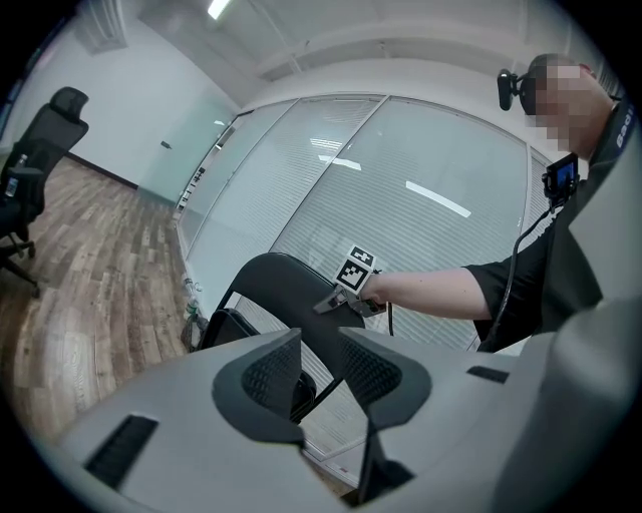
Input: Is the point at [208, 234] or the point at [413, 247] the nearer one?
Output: The point at [413, 247]
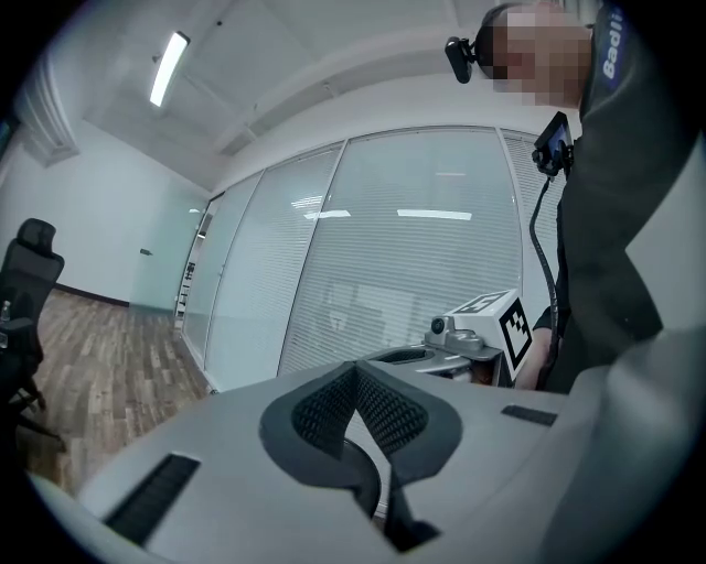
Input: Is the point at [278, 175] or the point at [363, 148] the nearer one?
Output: The point at [363, 148]
